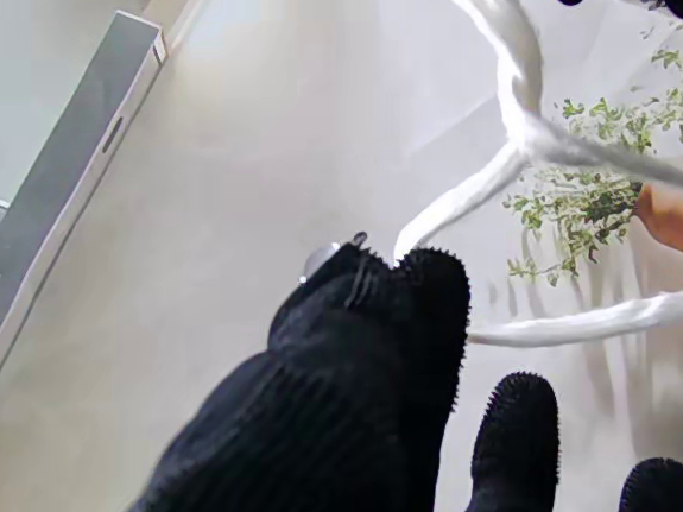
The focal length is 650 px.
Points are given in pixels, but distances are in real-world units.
the spot at pixel [664, 122] ↔ the spot at pixel [385, 30] distance:
25.3 cm
depth reading for the spot at pixel [17, 447]:
54.3 cm
the spot at pixel [644, 100] ↔ the spot at pixel [645, 38] distance:
5.8 cm
estimated 3D distance, the spot at pixel [102, 454] to the spot at pixel [318, 185]:
26.7 cm
the spot at pixel [644, 100] z-depth:
51.9 cm
